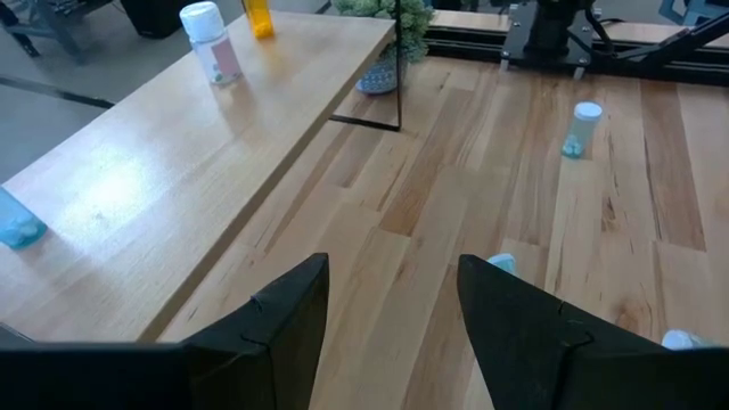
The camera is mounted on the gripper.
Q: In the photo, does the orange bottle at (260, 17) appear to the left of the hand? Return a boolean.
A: true
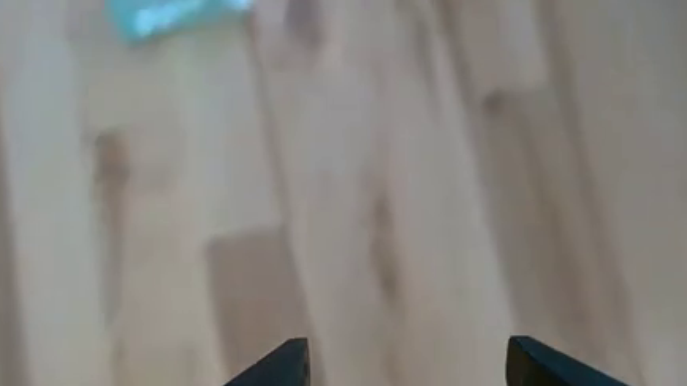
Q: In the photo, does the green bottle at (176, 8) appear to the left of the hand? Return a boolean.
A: true
